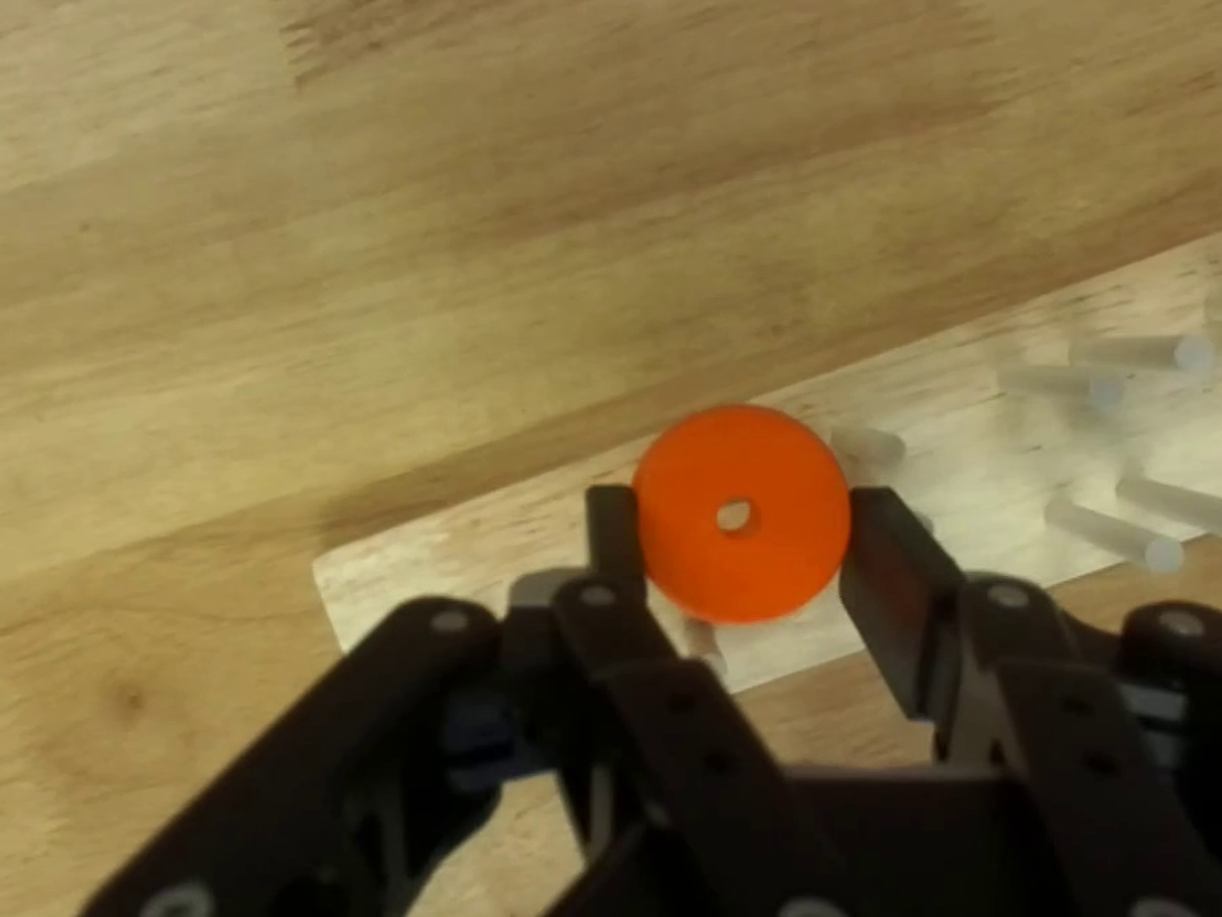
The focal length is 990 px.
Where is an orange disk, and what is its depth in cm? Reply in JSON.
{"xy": [771, 521], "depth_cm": 15.7}
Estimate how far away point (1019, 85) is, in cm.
19.4
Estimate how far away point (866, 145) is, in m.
0.196
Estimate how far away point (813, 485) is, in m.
0.157
